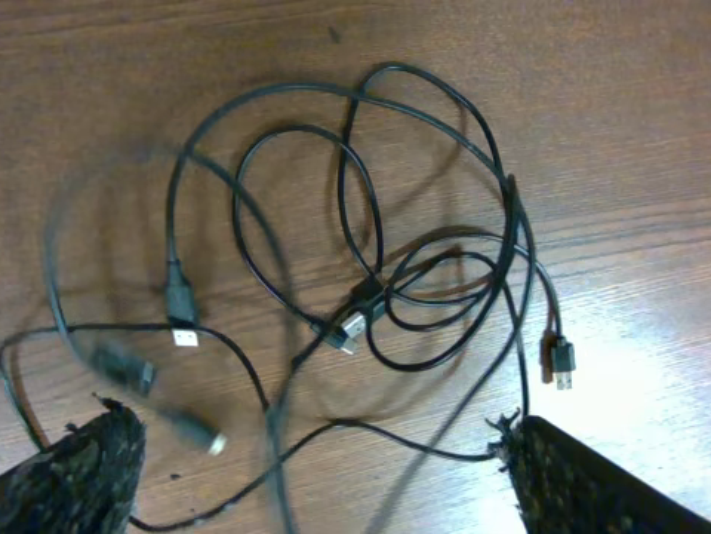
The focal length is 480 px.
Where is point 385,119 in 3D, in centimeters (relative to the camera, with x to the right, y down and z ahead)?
(1.6, -8.1, 26.4)

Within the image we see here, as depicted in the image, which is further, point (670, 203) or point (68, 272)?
point (670, 203)

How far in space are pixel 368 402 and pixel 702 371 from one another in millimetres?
245

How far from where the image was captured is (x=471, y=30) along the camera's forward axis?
0.269 m

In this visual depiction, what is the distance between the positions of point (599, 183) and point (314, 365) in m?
0.207

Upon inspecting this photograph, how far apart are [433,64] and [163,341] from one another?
0.210 m

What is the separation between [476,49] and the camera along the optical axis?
0.272 meters

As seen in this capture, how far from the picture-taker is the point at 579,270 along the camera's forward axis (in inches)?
12.14

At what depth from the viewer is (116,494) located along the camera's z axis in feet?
0.267

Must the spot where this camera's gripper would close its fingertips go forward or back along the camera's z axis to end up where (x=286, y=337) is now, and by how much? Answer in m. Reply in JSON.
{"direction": "forward", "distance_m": 0.173}

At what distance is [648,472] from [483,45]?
312mm

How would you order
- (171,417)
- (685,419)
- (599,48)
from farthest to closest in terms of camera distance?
(685,419)
(599,48)
(171,417)

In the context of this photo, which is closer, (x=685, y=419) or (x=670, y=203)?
(x=670, y=203)

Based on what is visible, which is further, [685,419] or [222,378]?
[685,419]

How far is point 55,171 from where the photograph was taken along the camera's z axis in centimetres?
22.8

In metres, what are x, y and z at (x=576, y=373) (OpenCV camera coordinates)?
(0.145, 0.070, 0.320)

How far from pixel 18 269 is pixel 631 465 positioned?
40.2 cm

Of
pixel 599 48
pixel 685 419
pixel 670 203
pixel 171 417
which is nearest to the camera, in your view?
pixel 171 417

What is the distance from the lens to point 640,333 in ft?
1.073

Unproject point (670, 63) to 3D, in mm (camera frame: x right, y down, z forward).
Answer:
(195, -126, 303)

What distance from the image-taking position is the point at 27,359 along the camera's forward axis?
23.7 centimetres

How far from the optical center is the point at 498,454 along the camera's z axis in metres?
0.313

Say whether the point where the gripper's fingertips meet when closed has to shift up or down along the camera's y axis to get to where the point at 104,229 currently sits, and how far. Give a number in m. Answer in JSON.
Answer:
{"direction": "up", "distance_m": 0.053}

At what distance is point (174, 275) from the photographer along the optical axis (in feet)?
0.815

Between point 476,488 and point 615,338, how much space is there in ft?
0.441

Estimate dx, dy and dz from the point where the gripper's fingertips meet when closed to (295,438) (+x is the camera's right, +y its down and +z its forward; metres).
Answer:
(-0.031, 0.066, 0.183)

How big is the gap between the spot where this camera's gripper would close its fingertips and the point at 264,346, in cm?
17.7
